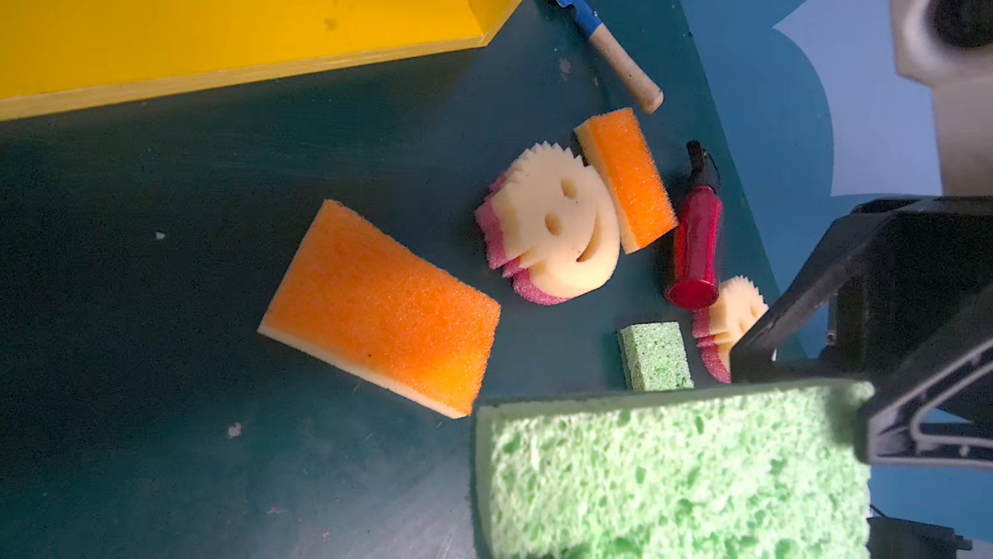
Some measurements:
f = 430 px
To close the gap between the wooden handle and the orange sponge seen at (366, 306) by moving only the wooden handle, which way should the arm slide it in the image, left or right? left
With a dark bar growing down from the image's top, would the wooden handle stay uncovered longer than the orange sponge seen at (366, 306)? no
For which would a laser rangefinder at the camera measure a longer light flight time: the wooden handle or the green sponge seen at (694, 501)? the wooden handle
A robot reported the orange sponge seen at (366, 306) as the more distant object compared with the green sponge seen at (694, 501). Was that report accurate? yes
If the wooden handle gets picked up only if it is not closer to the camera than the orange sponge seen at (366, 306), does the wooden handle get picked up? yes
For someone behind the camera facing the same way, is the green sponge seen at (694, 501) on their left-hand side? no
